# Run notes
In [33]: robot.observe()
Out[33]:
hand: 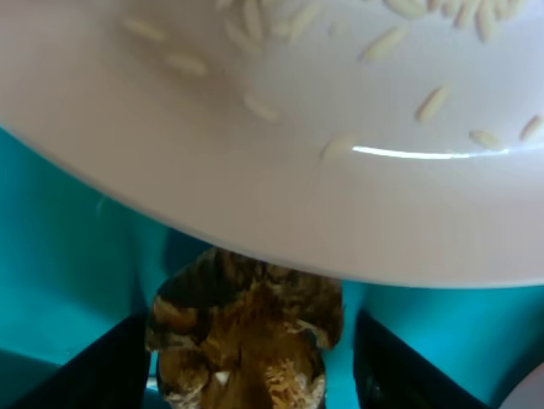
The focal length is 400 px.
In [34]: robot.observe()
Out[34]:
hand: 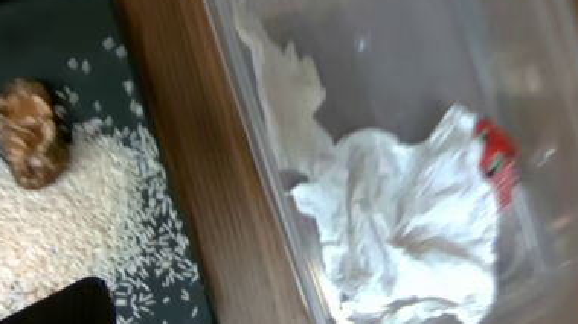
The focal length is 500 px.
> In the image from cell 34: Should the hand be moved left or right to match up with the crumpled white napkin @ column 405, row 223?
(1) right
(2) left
1
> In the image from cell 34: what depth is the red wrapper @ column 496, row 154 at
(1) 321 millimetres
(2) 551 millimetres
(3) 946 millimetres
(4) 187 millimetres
1
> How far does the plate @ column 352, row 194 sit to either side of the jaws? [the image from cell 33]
18 millimetres to the right
